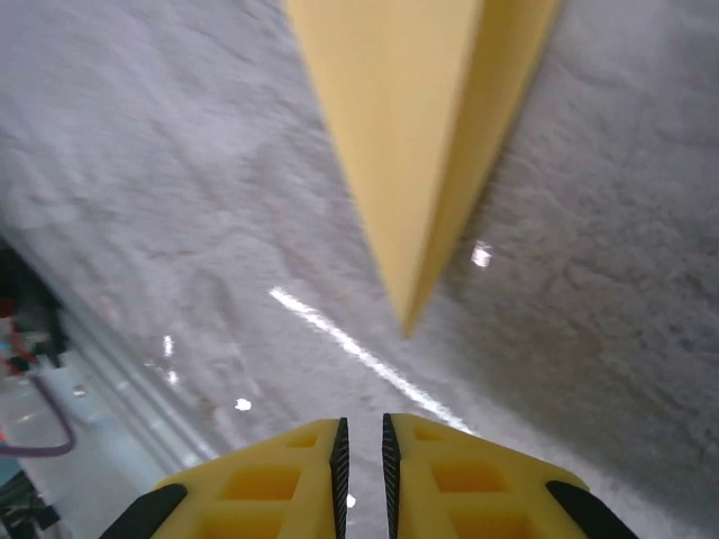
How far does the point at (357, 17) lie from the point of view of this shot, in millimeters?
85
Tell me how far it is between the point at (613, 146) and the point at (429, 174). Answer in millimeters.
30
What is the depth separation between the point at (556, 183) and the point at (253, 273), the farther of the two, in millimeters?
66
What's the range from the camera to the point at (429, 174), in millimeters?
80
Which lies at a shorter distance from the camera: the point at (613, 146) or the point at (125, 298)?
point at (613, 146)
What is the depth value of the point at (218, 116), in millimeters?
129
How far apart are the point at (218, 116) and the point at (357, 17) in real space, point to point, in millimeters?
61
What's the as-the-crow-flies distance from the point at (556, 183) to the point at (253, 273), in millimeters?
98
